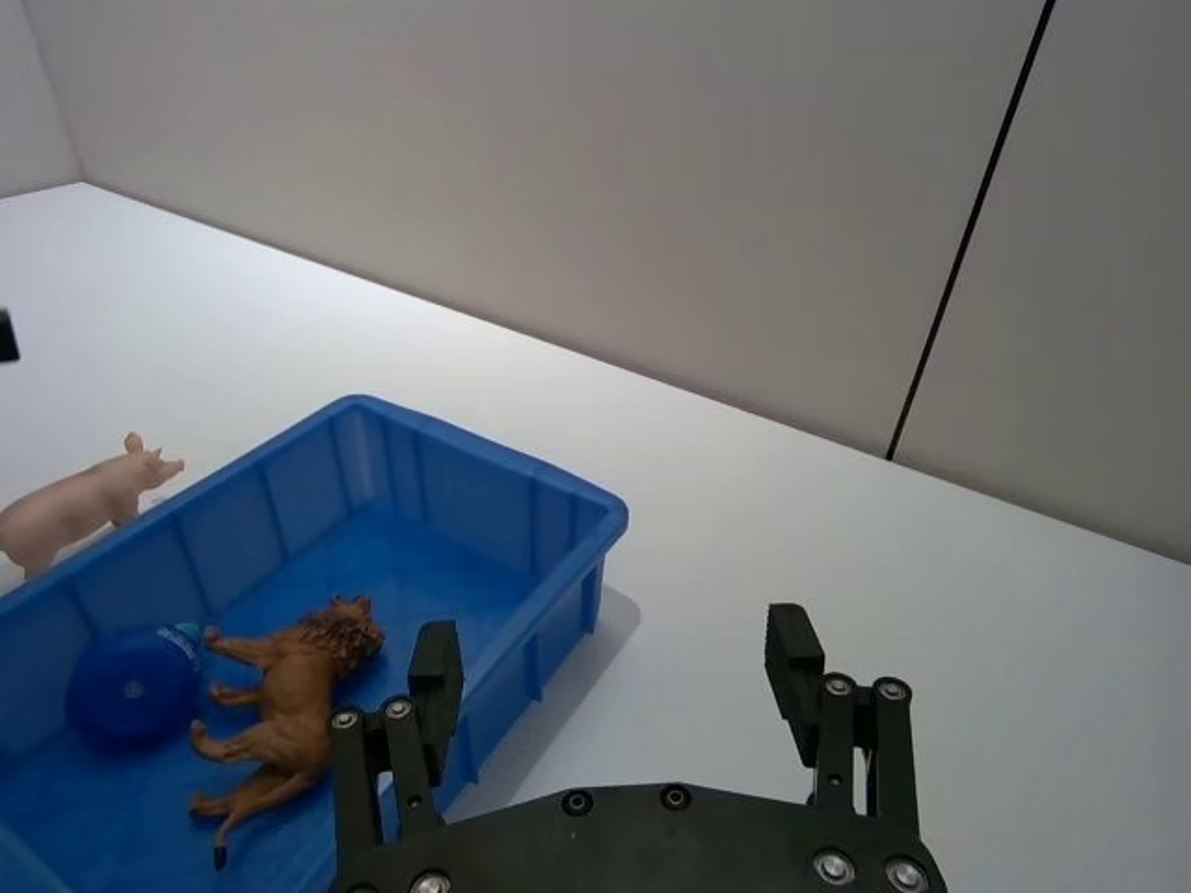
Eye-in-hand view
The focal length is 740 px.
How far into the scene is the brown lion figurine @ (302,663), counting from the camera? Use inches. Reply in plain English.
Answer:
About 12.1 in.
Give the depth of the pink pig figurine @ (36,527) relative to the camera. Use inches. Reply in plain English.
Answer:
About 13.6 in.
